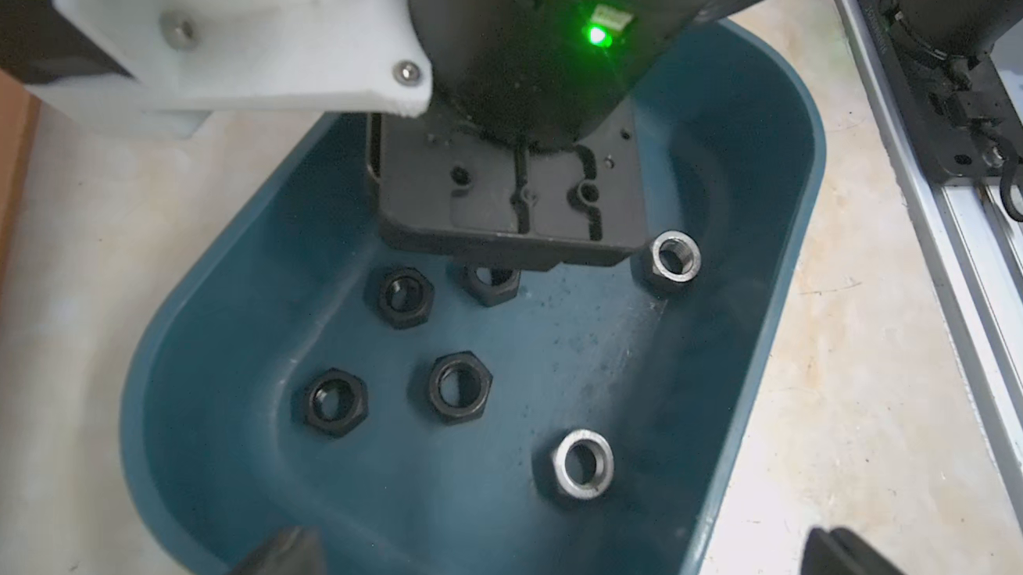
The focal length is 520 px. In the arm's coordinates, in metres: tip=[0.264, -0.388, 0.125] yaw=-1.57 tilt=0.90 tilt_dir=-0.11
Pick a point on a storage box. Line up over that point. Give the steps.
Storage box: pixel (427, 528)
Spot straight below the gripper: (505, 521)
Gap right in the picture ≈ -0.029 m
Gap up in the picture ≈ -0.001 m
Picture right, in the arm's axes = (cos(yaw), sin(yaw)) = (cos(-1.57), sin(-1.57)) = (0.001, -1.000)
Picture up, in the arm's axes = (-sin(yaw), cos(yaw)) = (1.000, 0.001)
Move = gap right × picture right + gap up × picture up = -0.029 × (0.001, -1.000) + (-0.001) × (1.000, 0.001) = (-0.001, 0.029) m
New position = tip + move = (0.264, -0.388) + (-0.001, 0.029) = (0.263, -0.359) m
Distance to move = √((-0.001)² + 0.029²) = 0.029 m
Already lined up (within 0.02 m)? 0.029 ≥ 0.02, so no
